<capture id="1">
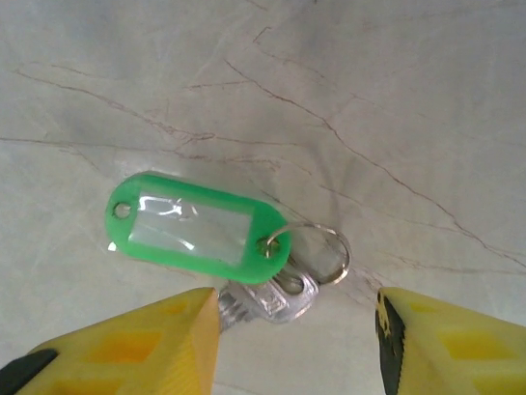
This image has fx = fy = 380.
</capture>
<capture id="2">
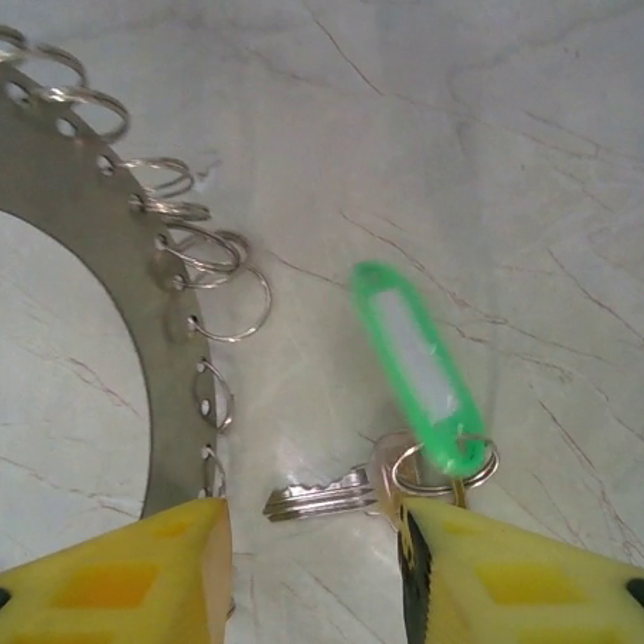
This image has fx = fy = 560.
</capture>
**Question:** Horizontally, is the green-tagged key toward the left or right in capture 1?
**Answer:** left

